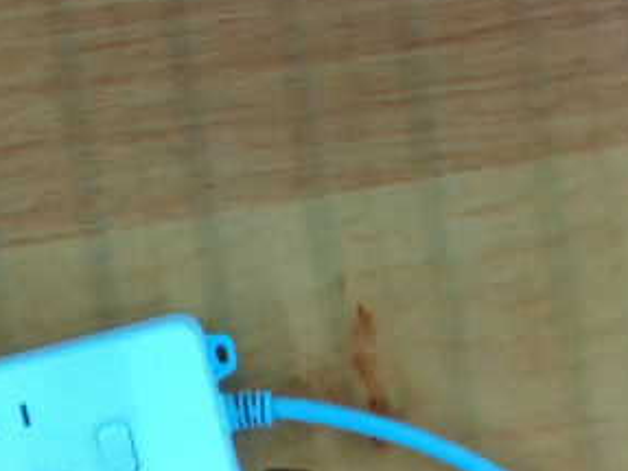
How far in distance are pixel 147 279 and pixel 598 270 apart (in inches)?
6.23

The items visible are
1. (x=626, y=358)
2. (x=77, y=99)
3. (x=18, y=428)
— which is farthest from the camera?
(x=626, y=358)

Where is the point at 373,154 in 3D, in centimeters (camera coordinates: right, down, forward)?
(2.1, -2.9, 35.5)

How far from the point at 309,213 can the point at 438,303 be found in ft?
0.182

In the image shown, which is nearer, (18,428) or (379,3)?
(18,428)

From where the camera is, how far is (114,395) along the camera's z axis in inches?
12.76

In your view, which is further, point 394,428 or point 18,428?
point 394,428

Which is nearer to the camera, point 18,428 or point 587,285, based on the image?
point 18,428

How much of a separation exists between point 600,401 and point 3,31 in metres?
0.248

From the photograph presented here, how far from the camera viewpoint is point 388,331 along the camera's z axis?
1.176ft

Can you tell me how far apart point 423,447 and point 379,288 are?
57 millimetres

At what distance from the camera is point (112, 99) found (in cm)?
34.5

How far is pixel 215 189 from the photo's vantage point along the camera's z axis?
350 millimetres

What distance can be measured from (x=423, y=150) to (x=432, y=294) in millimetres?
51

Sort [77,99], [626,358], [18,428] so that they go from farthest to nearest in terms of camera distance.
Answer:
[626,358] > [77,99] > [18,428]

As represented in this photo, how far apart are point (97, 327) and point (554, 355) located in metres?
0.162

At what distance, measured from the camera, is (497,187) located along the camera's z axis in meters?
0.359

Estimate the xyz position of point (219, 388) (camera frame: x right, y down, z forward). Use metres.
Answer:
(-0.034, 0.055, 0.354)

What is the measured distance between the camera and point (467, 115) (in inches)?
14.05

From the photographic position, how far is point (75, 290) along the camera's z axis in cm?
34.7

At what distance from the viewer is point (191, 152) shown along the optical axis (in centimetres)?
34.8

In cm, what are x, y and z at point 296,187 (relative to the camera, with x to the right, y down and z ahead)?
(-0.6, -1.7, 35.3)

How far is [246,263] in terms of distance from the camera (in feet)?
1.156
